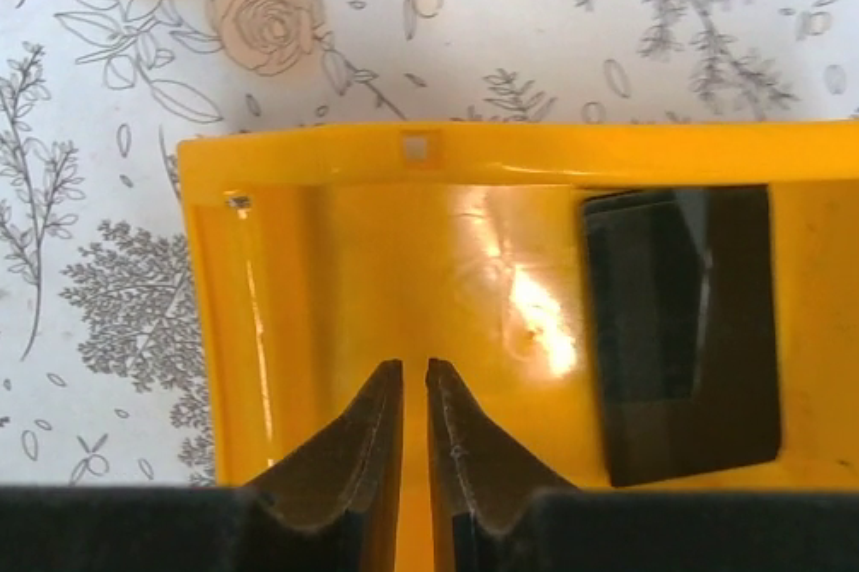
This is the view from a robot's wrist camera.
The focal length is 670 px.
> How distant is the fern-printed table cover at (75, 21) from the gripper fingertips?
Around 5.2 inches to the fern-printed table cover.
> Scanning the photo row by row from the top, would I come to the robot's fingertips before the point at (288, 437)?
Yes.
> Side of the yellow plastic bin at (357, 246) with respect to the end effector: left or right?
Left, judging by the image.
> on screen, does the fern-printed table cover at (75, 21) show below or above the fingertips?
In the picture, the fern-printed table cover at (75, 21) is above the fingertips.
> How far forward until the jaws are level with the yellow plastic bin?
Roughly 1.9 inches.
